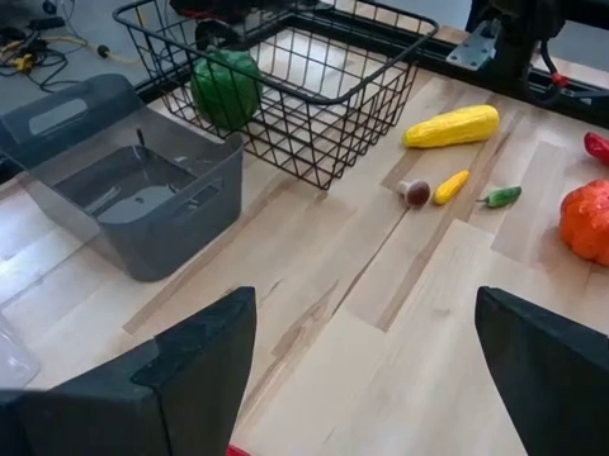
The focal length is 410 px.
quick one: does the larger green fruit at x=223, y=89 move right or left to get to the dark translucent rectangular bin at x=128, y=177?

left

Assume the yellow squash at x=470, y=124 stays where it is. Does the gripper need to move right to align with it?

yes

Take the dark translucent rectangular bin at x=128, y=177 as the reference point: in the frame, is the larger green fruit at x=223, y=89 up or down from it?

up

